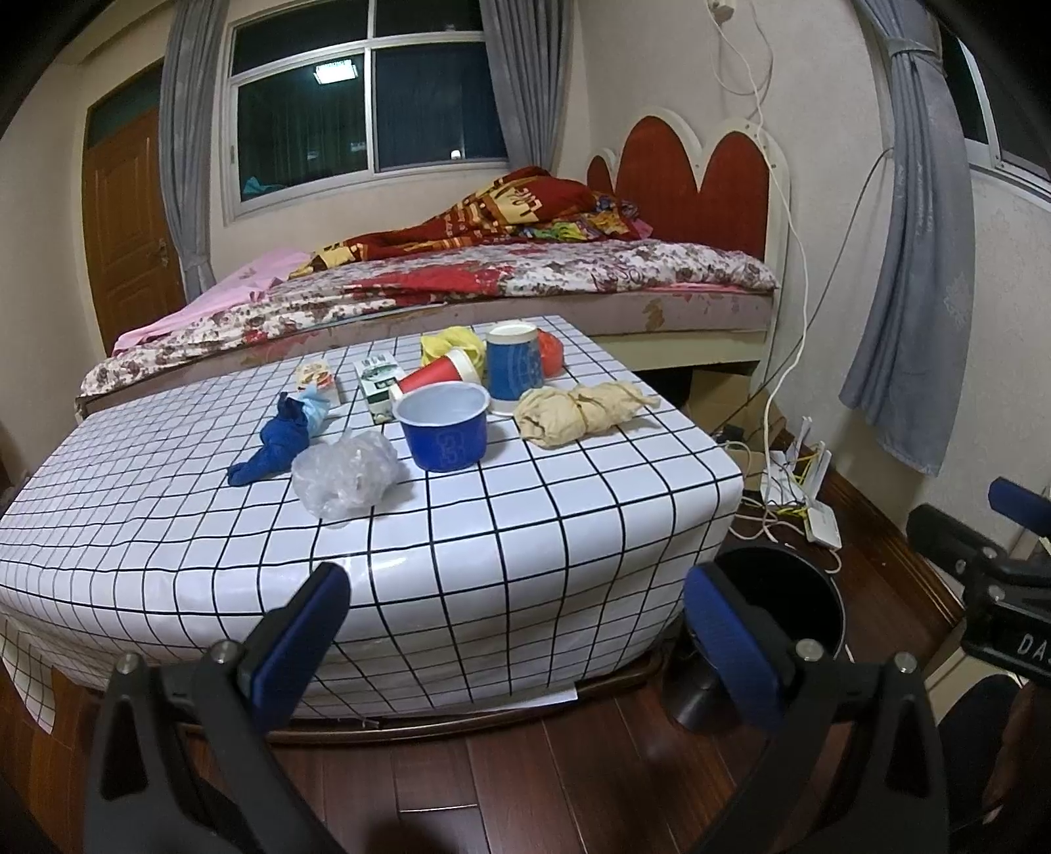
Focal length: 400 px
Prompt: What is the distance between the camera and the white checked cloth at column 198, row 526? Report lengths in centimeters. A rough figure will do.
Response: Depth: 28 centimeters.

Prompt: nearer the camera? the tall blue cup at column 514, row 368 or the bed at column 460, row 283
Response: The tall blue cup, I think.

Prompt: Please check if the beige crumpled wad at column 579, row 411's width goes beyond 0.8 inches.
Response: yes

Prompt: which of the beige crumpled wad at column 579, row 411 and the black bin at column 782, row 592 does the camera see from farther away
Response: The black bin is further.

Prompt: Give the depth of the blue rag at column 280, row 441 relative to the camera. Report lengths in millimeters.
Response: Roughly 339 millimeters from the viewpoint.

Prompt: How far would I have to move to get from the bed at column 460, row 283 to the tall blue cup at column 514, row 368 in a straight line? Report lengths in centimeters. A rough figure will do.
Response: Roughly 45 centimeters in a straight line.

